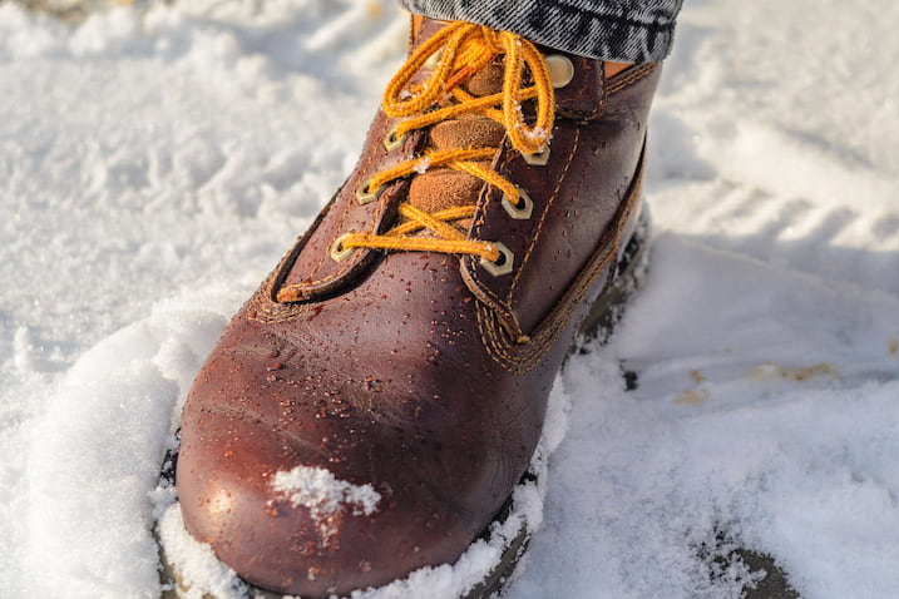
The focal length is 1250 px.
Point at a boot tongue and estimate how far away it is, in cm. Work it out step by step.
Location: (459, 138)
Edges: (430, 212), (499, 64)
Size in the image = √((499 - 430)² + (212 - 64)²) = 163 px
Physical size ≈ 5.8 cm
Depth = focal length · physical size / size in the image = 1250 · 5.8 / 163 = 44.5 cm
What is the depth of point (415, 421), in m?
0.404
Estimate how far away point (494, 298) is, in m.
0.426
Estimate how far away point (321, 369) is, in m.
0.413
